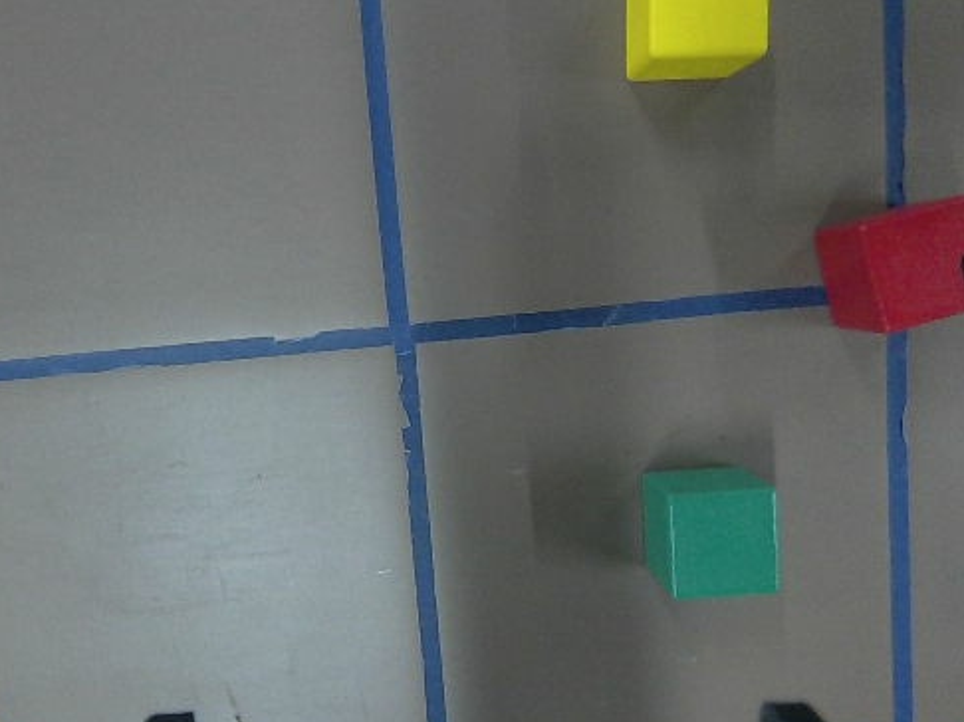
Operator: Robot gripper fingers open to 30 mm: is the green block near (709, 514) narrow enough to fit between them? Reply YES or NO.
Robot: NO.
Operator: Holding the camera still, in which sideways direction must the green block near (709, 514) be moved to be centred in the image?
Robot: Left.
